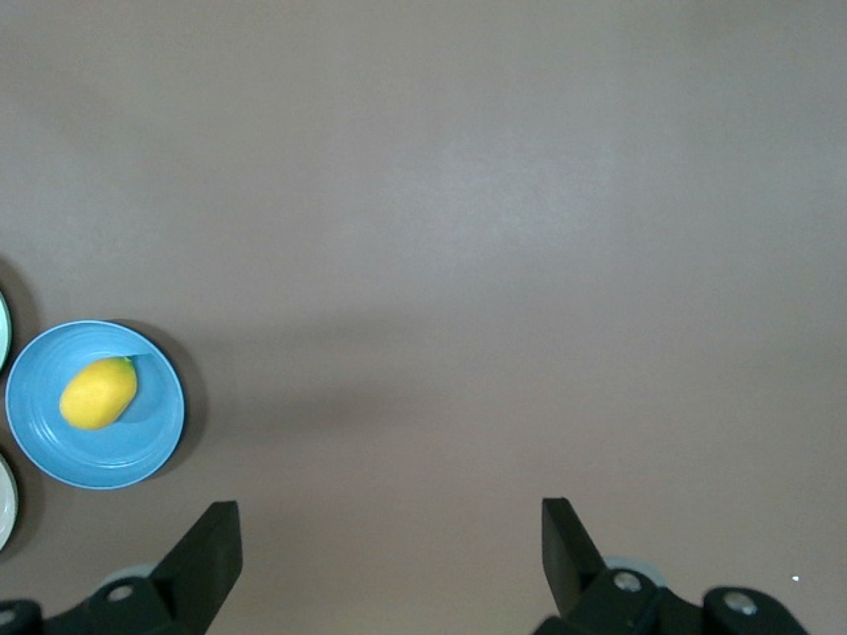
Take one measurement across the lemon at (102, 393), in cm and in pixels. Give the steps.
Real span ≈ 6.1 cm
Edges: (78, 373), (122, 411)
Span in the image = sqrt((122 - 78)^2 + (411 - 373)^2) = 58 px
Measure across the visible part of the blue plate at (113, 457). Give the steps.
Real span ≈ 19.7 cm
Edges: (95, 322), (95, 488)
Span in the image = 488 - 322 = 166 px
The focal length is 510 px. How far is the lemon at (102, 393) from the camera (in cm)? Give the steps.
Depth = focal length * real span / span in the image = 510 * 6.1 / 58 = 53.6 cm
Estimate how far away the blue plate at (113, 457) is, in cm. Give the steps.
Depth = focal length * real span / span in the image = 510 * 19.7 / 166 = 60.5 cm
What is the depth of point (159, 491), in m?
0.623
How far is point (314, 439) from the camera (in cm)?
62.0
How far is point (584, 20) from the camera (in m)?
0.568
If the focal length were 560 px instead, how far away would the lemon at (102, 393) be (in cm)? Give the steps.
Depth = focal length * real span / span in the image = 560 * 6.1 / 58 = 58.9 cm
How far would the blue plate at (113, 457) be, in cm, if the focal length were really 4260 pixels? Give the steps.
Depth = focal length * real span / span in the image = 4260 * 19.7 / 166 = 505.6 cm
